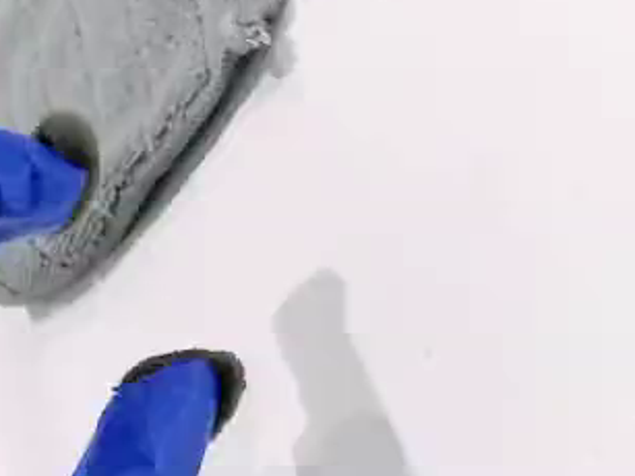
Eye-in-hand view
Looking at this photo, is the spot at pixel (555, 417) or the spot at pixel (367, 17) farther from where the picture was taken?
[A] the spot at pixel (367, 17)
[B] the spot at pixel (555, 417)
[A]
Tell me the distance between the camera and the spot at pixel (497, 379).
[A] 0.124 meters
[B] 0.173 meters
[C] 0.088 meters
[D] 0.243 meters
[A]
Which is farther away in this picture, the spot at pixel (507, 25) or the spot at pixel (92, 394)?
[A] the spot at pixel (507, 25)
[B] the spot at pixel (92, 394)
[B]
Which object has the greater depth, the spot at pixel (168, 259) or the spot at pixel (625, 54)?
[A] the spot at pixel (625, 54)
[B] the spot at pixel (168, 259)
[B]
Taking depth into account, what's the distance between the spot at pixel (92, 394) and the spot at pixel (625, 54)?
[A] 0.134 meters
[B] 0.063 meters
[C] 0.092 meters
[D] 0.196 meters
[A]
